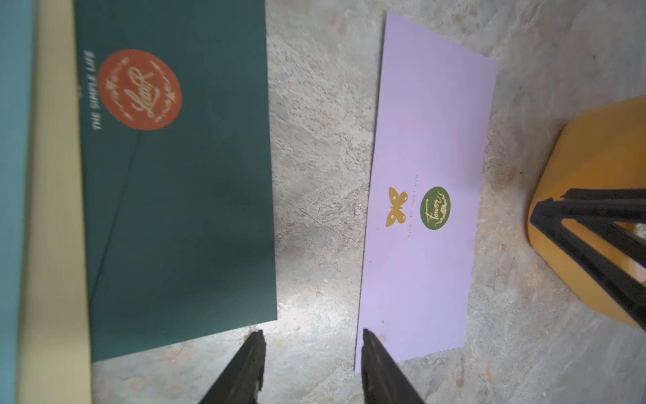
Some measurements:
Would cropping away the left half of this picture keep the lilac envelope at (438, 80) in view?
1) yes
2) no
1

Suppose someone mistakenly exchanged the positions of the round green seal at (436, 201) and the round orange-red seal at (140, 91). Would the round green seal at (436, 201) end up on the right or left of the round orange-red seal at (140, 91) from this camera's view?
1) left
2) right
1

If the arms must not cross, with one working from the image's left and the other from its right, which object goes to the right arm, the dark green envelope at (178, 182) or the round green seal at (436, 201)?
1) the dark green envelope
2) the round green seal
2

Counting pixel columns from the left edge, does the round orange-red seal at (140, 91) come before the middle column?
1) no
2) yes
2

From the viewpoint of someone facing the lens, which side is the dark green envelope at (178, 182) on when compared to the lilac envelope at (438, 80), right or left?
1) right
2) left
1

